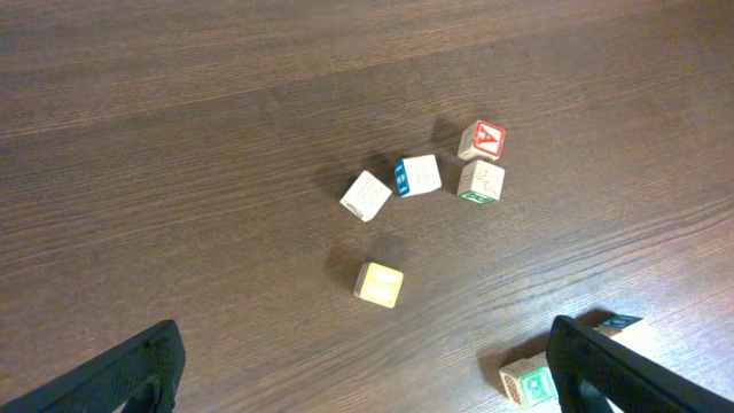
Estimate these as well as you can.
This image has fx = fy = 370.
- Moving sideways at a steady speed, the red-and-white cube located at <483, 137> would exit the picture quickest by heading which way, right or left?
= right
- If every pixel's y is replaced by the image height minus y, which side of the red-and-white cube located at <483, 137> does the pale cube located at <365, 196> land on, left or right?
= left
